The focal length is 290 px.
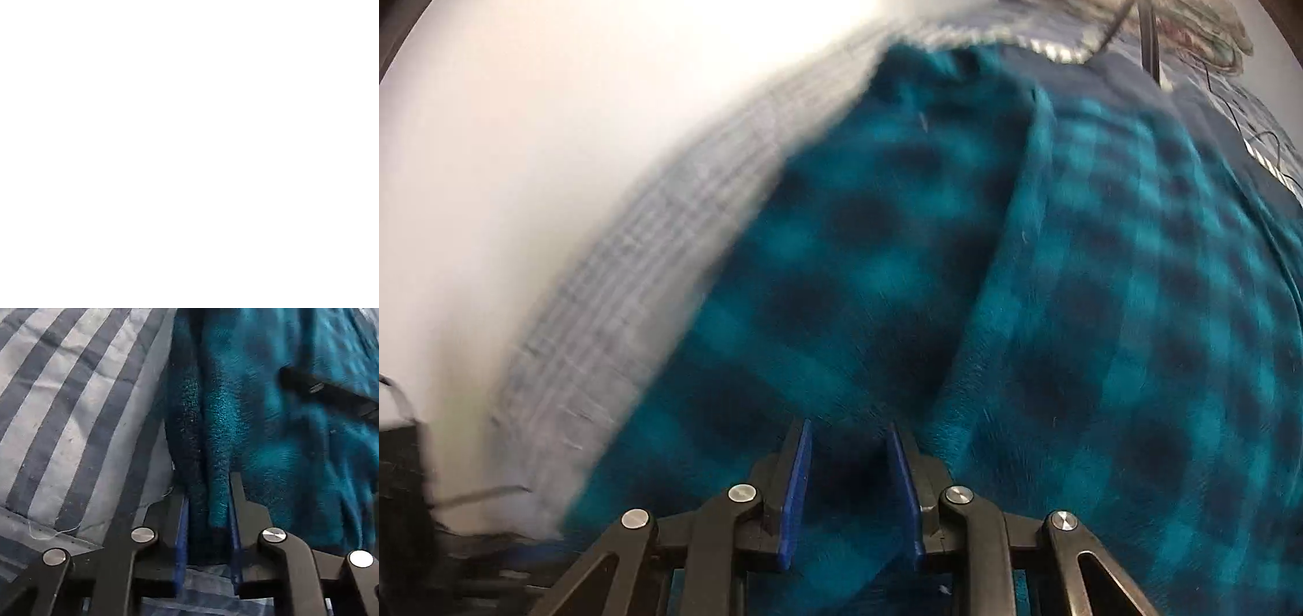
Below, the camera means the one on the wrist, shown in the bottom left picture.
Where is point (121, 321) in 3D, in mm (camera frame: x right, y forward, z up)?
(-40, 148, 79)

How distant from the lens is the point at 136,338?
0.15 metres

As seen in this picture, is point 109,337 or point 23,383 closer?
point 23,383

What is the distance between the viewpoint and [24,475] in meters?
0.11

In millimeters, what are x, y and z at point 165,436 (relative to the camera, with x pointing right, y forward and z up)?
(-13, 152, 13)

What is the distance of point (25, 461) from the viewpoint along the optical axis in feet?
0.35

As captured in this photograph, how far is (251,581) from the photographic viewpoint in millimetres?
68

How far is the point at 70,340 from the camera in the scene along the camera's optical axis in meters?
0.13

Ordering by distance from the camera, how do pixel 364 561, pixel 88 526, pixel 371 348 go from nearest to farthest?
pixel 364 561 → pixel 88 526 → pixel 371 348

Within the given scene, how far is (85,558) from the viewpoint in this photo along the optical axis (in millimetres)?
75

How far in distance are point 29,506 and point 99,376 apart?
72mm

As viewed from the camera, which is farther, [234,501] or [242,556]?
[234,501]

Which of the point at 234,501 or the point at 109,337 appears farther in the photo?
the point at 109,337

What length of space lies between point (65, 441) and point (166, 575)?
80 millimetres

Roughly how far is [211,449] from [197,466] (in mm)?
10

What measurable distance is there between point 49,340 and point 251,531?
0.404ft

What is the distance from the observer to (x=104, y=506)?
12.8 centimetres

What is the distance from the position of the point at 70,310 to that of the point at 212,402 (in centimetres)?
9.2

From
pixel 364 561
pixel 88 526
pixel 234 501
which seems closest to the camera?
pixel 364 561

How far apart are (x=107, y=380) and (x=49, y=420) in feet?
0.13

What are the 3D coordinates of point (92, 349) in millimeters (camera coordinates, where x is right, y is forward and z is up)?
(-51, 134, 56)

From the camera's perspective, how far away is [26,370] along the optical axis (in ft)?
0.36

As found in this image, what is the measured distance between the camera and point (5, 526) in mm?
99
